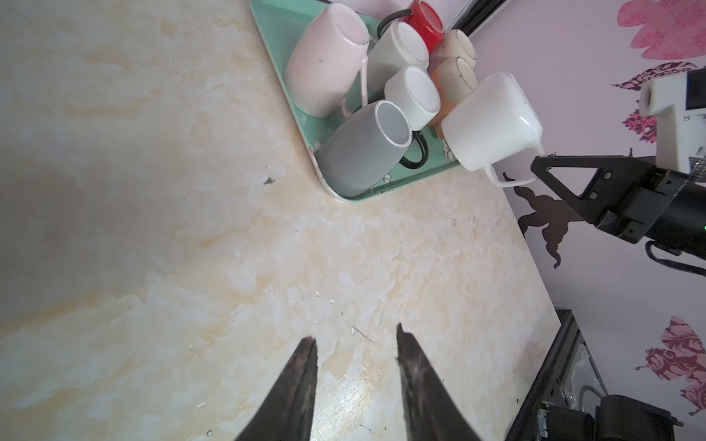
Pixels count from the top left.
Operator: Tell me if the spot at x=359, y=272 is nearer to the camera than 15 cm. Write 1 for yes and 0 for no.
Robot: 0
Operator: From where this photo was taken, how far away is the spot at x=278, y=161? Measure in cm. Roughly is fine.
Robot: approx. 29 cm
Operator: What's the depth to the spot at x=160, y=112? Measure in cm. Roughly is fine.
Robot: approx. 23 cm
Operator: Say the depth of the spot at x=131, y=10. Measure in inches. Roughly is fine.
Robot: approx. 10 in
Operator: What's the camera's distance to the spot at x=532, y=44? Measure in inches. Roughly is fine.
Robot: approx. 22 in
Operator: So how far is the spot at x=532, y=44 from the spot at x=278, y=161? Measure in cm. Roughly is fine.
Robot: approx. 66 cm
